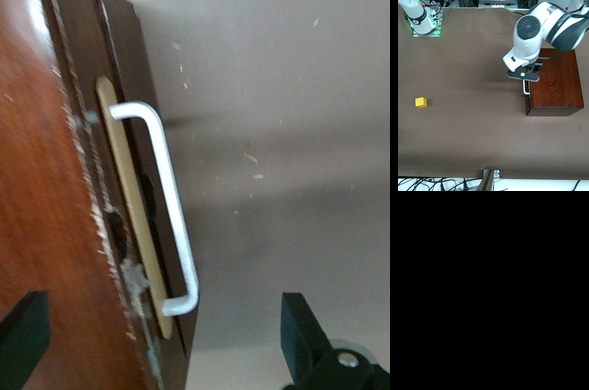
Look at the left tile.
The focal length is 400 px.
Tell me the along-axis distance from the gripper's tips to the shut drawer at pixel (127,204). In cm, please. approximately 11.5cm
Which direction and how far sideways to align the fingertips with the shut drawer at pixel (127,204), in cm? left by 3.3cm
